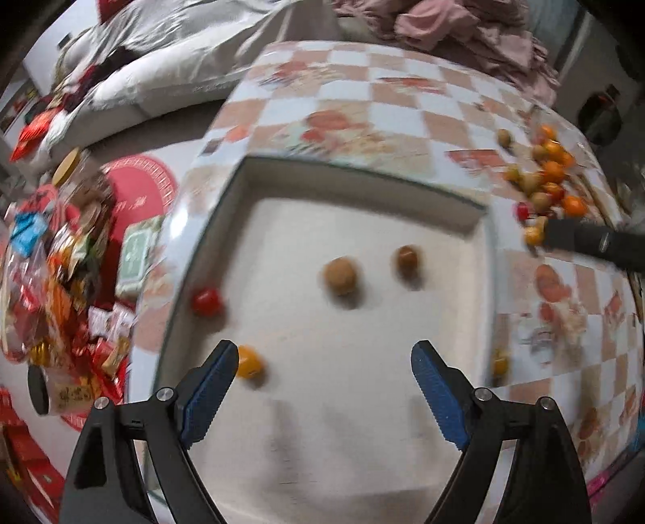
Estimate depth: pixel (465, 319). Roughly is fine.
17 cm
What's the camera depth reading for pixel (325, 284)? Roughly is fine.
16 cm
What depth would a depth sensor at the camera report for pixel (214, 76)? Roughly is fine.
70 cm
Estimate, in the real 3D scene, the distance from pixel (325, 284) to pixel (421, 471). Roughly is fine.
16 cm
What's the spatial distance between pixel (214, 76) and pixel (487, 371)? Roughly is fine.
119 cm
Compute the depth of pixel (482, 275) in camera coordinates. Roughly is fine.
16 cm
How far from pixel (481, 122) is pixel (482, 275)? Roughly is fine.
26 cm
